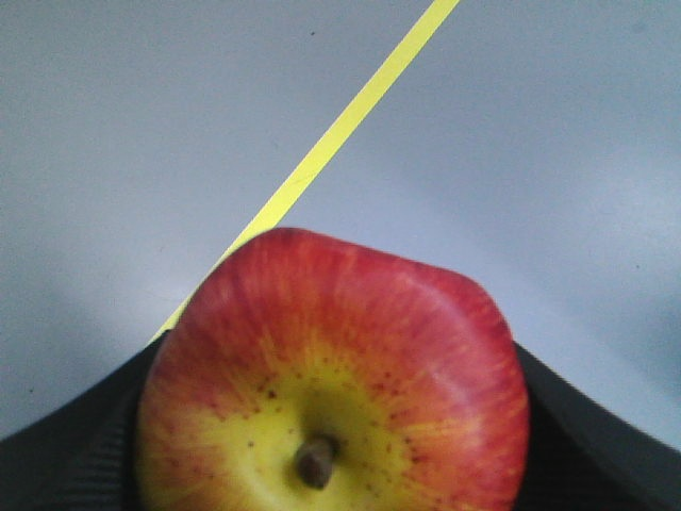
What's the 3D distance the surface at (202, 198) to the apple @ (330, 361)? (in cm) approx. 113.6 cm
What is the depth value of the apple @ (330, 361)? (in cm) approx. 8.1 cm
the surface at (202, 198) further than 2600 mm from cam no
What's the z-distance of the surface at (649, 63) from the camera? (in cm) approx. 124.0 cm
